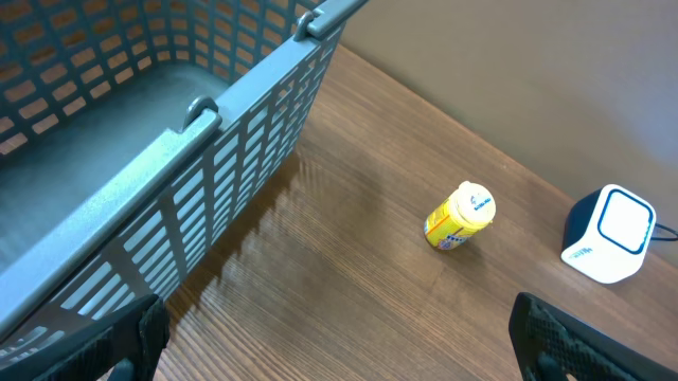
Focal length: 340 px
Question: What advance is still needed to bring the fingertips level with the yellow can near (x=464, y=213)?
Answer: 28.6 centimeters from the fingertips.

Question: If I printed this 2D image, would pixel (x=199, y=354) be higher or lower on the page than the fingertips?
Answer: In the 2D image, pixel (x=199, y=354) appears lower than the fingertips.

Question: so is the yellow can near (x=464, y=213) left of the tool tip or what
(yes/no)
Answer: no

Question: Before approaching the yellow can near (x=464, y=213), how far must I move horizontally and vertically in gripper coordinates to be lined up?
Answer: It's 14.9 centimeters right and 13.2 centimeters down in the gripper's frame.

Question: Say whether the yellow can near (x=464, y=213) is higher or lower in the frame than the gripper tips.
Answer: The yellow can near (x=464, y=213) is higher in the frame.

